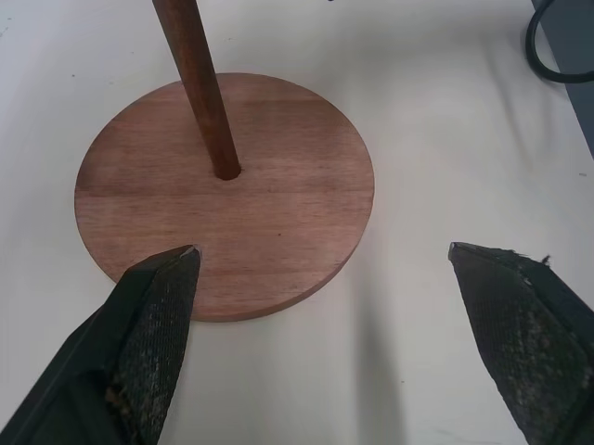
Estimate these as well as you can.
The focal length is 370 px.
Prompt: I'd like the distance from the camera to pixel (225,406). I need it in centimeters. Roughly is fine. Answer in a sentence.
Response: Pixel (225,406) lies at roughly 14 cm from the camera.

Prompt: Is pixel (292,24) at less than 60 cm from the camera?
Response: yes

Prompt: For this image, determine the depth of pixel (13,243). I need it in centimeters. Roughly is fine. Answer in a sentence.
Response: Along the camera's viewing axis, pixel (13,243) is 17 cm out.

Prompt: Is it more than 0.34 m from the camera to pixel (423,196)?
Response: no

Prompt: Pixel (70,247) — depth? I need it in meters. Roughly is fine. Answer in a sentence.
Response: The range from the camera to pixel (70,247) is 0.17 m.

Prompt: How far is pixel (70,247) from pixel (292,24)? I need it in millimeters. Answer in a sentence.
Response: The segment joining pixel (70,247) and pixel (292,24) has a length of 200 mm.

